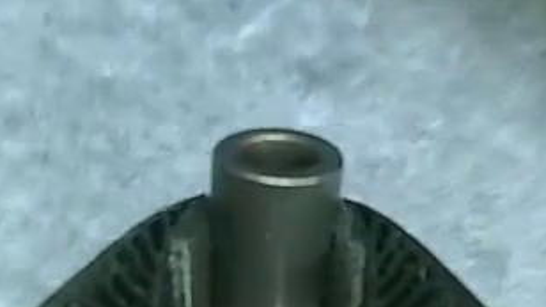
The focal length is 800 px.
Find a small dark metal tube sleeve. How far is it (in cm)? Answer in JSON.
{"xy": [277, 176], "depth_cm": 10.9}
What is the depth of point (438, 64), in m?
0.168
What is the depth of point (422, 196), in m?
0.179
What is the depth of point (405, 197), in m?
0.179
